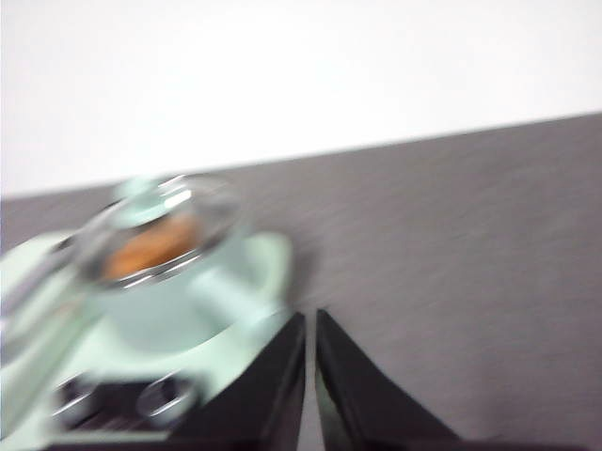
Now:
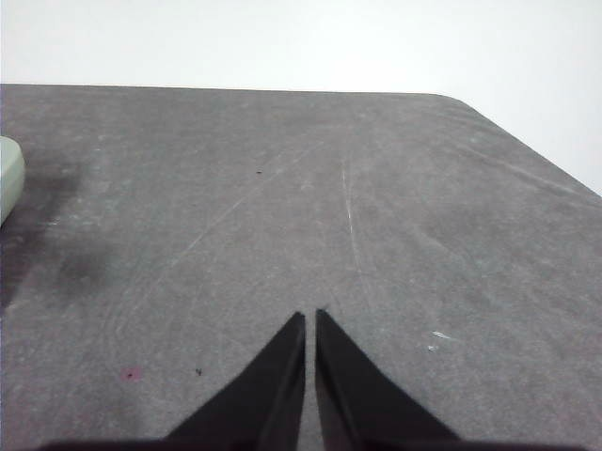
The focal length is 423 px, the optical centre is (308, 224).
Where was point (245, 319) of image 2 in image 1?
[464, 392]
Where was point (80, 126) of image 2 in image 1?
[310, 199]
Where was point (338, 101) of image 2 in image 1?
[534, 136]
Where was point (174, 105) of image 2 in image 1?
[376, 166]
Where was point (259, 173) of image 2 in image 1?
[460, 237]
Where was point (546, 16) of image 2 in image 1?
out of view
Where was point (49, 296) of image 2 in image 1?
hidden
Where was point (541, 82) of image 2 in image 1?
out of view
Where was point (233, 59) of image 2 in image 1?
[424, 113]
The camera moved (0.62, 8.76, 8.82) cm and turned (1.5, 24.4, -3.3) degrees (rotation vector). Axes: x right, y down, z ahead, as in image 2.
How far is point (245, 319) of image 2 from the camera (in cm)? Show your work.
Match in image 1: (464, 392)
Lens distortion: small
Without the rotation = (464, 392) rotated by (-1.5, -24.4, 3.3) degrees = (268, 399)
Parallax in y = 399 − 319 = 80 px
Pixels from centre = 399 − 224 = 175 px
Depth = (focal length × move down − pixels from centre × move ahead) / parallax = (423 × 8.76 − 175 × 8.82) / 80 = (3705.48 − 1543.5) / 80 = 2161.98 / 80 = 27.0 cm
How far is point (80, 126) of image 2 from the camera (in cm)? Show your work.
Match in image 1: (310, 199)
Lens distortion: small
Without the rotation = (310, 199) rotated by (-1.5, -24.4, 3.3) degrees = (120, 203)
Parallax in y = 203 − 126 = 77 px
Pixels from centre = 203 − 224 = -21 px
Depth = (focal length × move down − pixels from centre × move ahead) / parallax = (423 × 8.76 − (-21) × 8.82) / 77 = (3705.48 − (-185.22)) / 77 = 3890.7 / 77 = 50.5 cm
